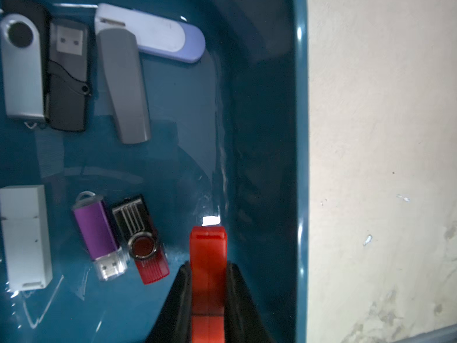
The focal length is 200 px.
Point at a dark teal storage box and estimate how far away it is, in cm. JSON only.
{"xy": [222, 162], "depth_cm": 13.0}
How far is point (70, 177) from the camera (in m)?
0.11
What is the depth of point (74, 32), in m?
0.10
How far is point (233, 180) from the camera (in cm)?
12.9
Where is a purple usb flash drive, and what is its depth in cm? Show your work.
Position in the image: (107, 254)
Edge pixels: (83, 191), (116, 276)
Size in the image = √((116 - 83)² + (276 - 191)²) = 91 px
Physical size ≈ 5.3 cm
Distance = focal length × physical size / size in the image = 200 × 5.3 / 91 = 11.6 cm
